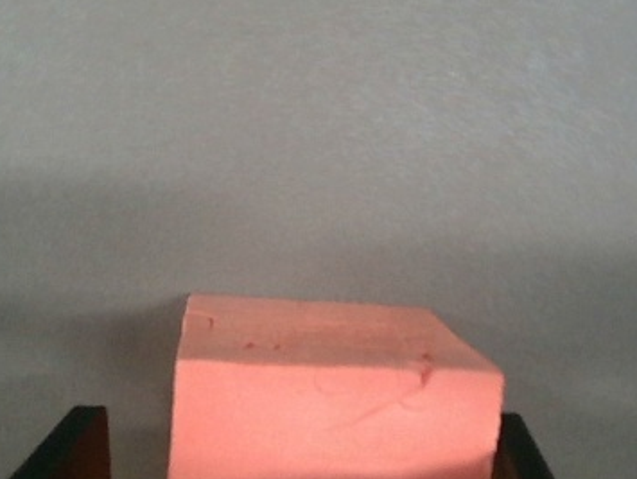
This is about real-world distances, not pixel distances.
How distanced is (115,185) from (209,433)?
72 millimetres

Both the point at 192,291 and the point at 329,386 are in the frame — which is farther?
the point at 192,291

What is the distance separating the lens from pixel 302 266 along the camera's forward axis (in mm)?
175

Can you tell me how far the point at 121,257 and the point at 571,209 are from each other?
0.12 m

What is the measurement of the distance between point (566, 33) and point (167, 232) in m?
0.11

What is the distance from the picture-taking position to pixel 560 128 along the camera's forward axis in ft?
0.58

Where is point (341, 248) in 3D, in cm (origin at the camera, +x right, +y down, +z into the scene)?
(0.6, 0.2, 17.5)

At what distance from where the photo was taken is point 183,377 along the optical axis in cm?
12.0

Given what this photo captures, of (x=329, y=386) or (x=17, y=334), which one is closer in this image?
(x=329, y=386)

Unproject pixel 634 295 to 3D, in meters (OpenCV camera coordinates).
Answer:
(0.084, 0.015, 0.183)

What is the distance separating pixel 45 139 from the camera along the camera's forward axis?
0.17 m

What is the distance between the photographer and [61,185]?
0.548ft

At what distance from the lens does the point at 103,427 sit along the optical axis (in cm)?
15.6

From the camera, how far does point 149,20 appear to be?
0.16m

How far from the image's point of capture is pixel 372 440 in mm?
126

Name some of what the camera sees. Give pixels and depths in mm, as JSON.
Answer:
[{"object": "orange block", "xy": [327, 445], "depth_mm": 125}]

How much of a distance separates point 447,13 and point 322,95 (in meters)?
0.04

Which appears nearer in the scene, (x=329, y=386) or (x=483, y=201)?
(x=329, y=386)
